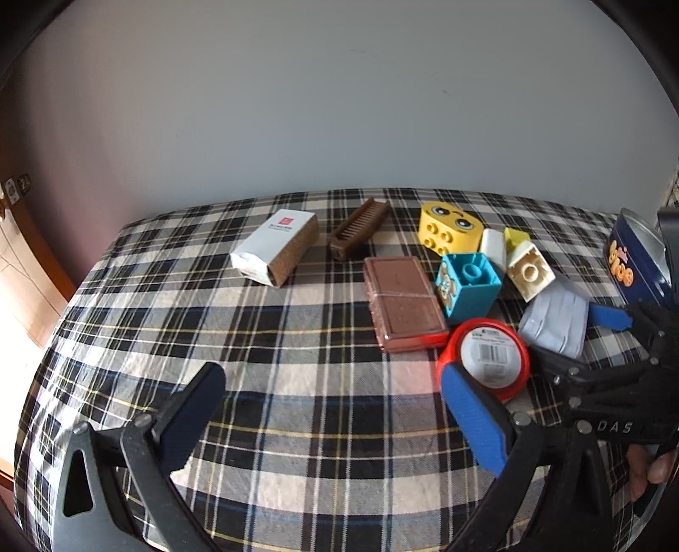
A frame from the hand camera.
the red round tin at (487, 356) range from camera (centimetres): 12
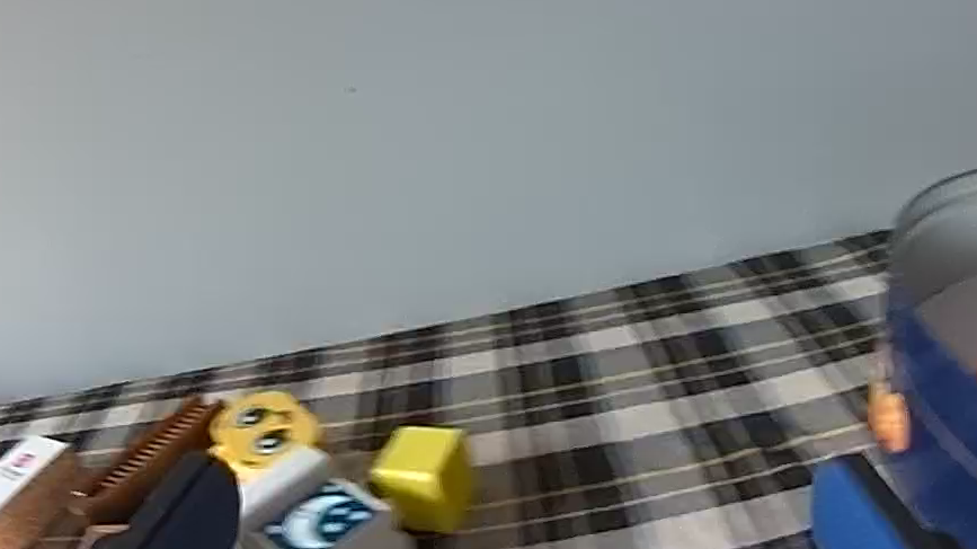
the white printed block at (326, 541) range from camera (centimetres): 20
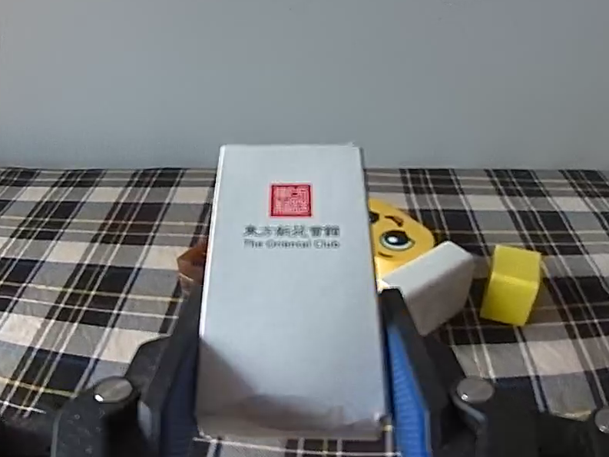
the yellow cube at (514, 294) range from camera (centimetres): 20
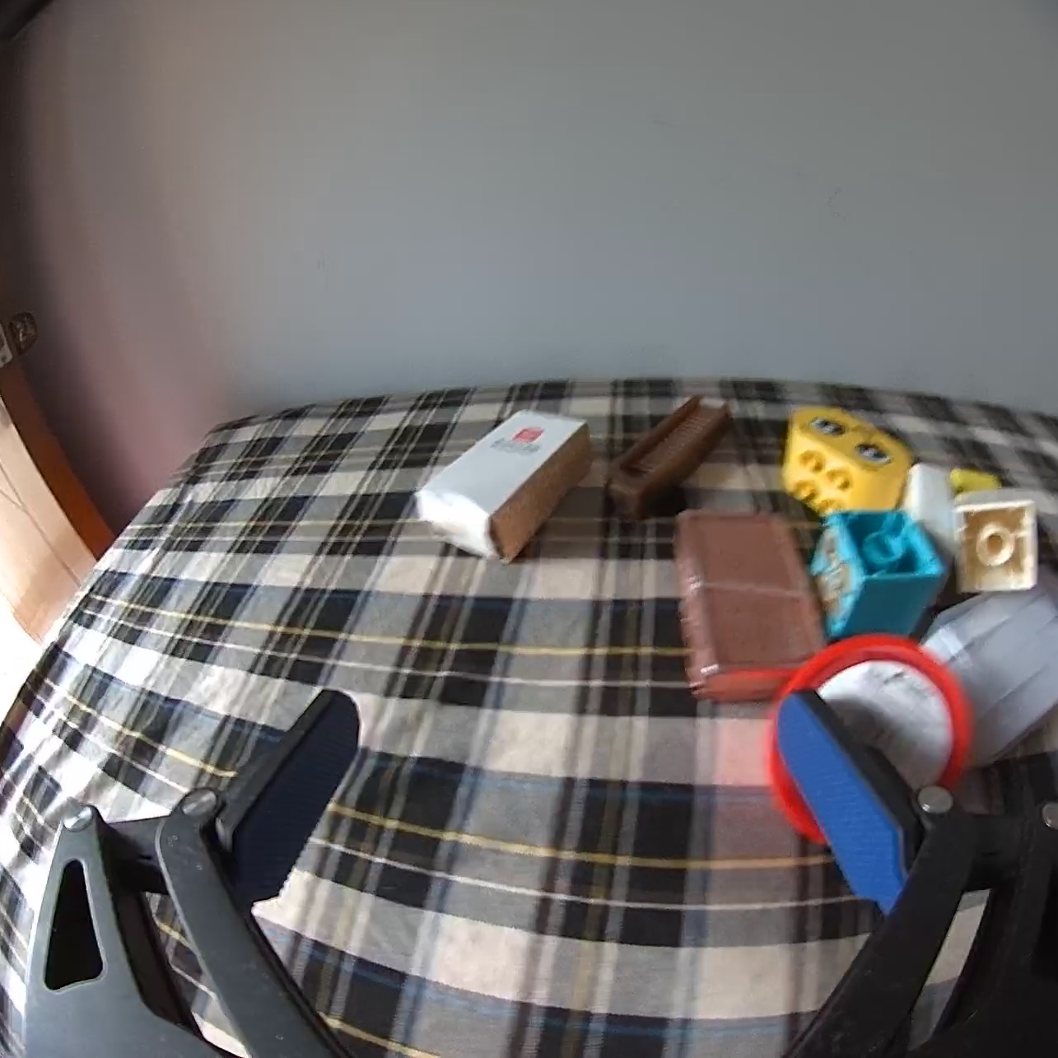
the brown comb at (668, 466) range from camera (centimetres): 22
